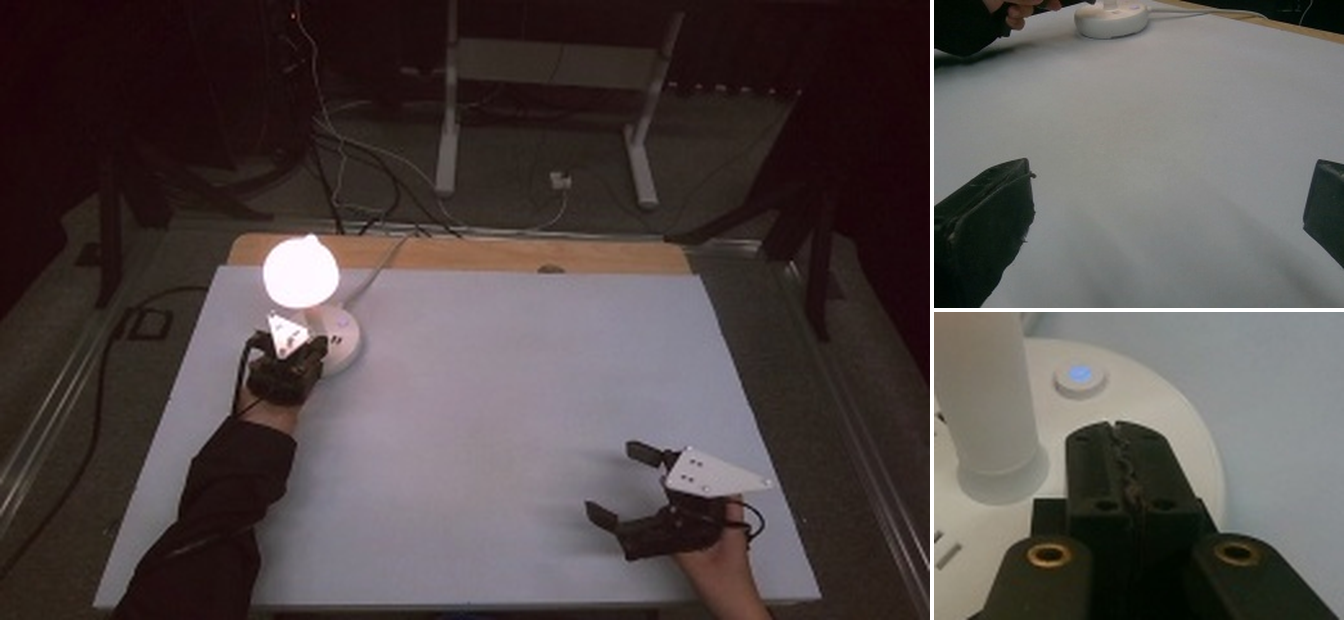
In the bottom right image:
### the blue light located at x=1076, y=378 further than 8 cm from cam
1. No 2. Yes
2. Yes

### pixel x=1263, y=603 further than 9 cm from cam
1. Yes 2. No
2. No

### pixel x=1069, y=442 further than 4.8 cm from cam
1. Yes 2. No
1. Yes

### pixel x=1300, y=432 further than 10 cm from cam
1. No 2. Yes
2. Yes

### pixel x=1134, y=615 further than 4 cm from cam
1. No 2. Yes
2. Yes

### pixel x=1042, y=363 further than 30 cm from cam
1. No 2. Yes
1. No

